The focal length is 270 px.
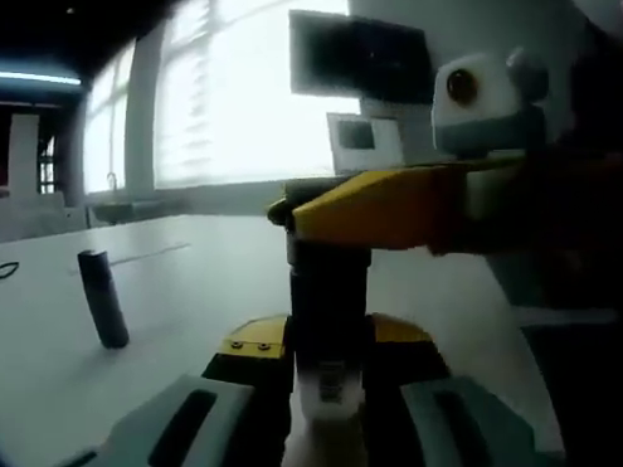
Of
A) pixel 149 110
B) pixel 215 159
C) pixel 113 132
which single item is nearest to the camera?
pixel 215 159

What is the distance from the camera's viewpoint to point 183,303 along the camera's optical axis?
10.50 inches

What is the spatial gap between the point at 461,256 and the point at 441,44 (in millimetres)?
1138

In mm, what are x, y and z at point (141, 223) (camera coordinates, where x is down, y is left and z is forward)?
(-25, 729, 985)

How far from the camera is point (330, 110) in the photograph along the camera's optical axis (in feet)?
4.107

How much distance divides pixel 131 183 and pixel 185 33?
1483 millimetres

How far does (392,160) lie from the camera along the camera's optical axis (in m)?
1.061

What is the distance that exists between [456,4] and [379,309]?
4.858 feet

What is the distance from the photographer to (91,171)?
2.564 m

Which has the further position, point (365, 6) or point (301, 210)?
point (365, 6)

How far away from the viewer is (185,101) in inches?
66.57

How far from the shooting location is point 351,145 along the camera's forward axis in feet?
3.181

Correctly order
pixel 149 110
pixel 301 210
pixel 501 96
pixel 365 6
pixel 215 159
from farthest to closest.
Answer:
pixel 149 110 > pixel 215 159 > pixel 365 6 > pixel 501 96 > pixel 301 210

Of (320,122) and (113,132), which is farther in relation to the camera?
(113,132)

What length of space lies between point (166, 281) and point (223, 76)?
1673 mm

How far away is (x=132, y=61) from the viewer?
2.024m

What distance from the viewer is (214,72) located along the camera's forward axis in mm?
1542

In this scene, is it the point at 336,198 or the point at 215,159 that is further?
the point at 215,159

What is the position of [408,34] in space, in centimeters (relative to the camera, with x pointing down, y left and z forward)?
(-84.9, -42.3, 86.8)

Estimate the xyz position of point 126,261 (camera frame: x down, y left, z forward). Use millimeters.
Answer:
(63, 355, 426)

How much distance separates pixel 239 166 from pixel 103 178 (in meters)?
2.209

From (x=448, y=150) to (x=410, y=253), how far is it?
0.926 feet

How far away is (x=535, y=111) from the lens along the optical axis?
0.346 ft
